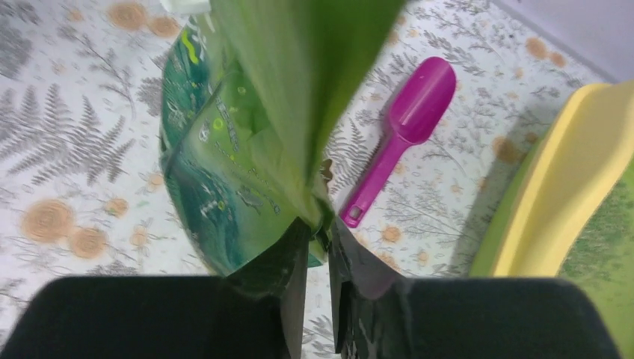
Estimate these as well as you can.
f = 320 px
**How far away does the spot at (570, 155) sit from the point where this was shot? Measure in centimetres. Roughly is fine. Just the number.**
32

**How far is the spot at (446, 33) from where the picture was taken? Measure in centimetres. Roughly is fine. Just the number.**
47

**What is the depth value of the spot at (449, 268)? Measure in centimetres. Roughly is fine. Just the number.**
37

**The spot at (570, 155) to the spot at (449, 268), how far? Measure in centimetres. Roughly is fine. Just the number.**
17

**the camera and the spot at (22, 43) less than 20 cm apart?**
No.

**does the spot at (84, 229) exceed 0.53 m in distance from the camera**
No.

